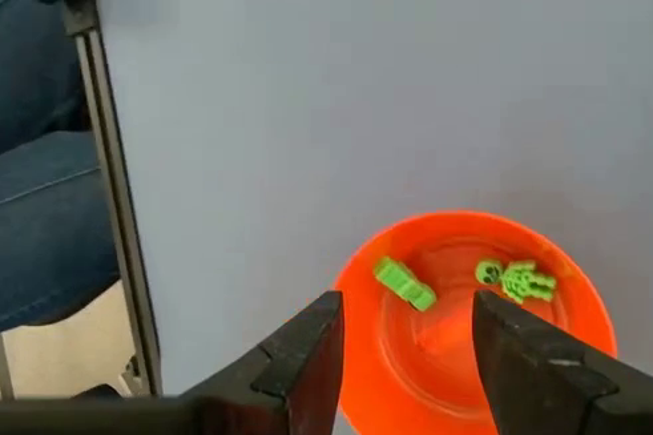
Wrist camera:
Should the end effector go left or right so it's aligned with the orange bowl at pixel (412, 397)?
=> Right.
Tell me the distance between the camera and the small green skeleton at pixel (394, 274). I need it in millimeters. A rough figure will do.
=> ~199 millimetres.
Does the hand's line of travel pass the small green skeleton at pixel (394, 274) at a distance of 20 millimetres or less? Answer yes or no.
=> No.
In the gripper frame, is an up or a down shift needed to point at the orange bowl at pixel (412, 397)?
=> Down.
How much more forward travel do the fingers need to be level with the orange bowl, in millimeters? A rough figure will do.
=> ~84 millimetres.
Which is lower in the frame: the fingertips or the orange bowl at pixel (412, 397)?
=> The orange bowl at pixel (412, 397).
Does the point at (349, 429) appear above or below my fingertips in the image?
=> Below.
